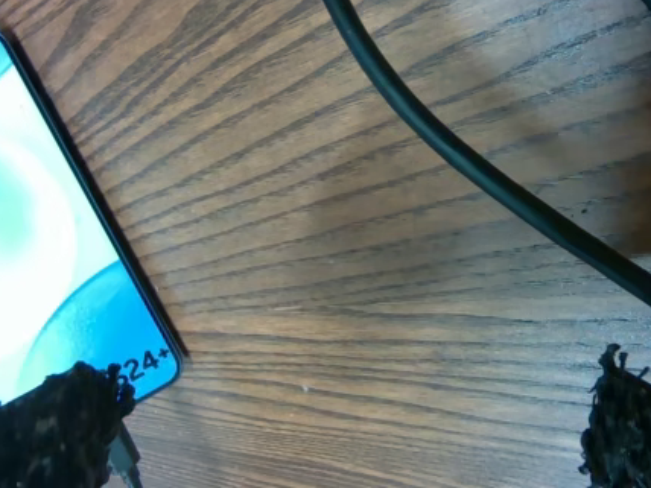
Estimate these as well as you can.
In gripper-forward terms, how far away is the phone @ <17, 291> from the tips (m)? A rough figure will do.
0.10 metres

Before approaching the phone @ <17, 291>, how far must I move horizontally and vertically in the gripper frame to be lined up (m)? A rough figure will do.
left: 0.14 metres and down: 0.04 metres

